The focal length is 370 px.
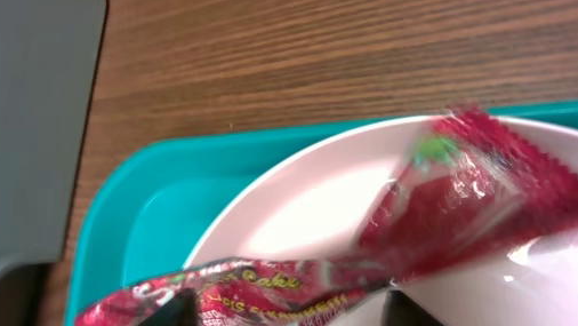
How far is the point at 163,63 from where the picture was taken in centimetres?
19.4

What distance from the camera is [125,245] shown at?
17.3 cm

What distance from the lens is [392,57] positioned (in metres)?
0.146

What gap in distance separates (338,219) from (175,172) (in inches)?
3.08

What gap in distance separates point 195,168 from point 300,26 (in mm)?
78

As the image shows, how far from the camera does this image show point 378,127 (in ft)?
0.378

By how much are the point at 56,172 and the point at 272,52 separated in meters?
0.132

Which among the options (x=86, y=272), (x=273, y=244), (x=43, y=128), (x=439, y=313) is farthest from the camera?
(x=43, y=128)

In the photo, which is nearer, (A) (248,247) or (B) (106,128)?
(A) (248,247)

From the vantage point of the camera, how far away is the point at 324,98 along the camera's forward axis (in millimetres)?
153

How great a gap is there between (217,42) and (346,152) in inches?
3.82

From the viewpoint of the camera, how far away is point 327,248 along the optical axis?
0.130m

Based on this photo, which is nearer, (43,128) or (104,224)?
(104,224)

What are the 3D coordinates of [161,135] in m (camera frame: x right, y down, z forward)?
(-0.063, -0.013, 0.183)

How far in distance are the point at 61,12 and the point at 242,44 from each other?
11.2 cm

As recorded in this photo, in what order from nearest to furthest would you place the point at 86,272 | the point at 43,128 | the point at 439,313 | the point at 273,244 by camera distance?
1. the point at 439,313
2. the point at 273,244
3. the point at 86,272
4. the point at 43,128

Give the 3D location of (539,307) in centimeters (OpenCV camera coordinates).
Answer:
(7.1, 4.1, 10.2)

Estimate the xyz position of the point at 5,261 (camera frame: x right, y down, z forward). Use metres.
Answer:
(-0.135, 0.047, 0.173)

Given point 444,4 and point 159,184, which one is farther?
point 159,184

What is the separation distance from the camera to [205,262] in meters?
0.132

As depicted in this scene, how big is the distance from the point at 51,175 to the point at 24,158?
0.015m

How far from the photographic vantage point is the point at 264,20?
0.575 ft

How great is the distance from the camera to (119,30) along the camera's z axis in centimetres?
21.5
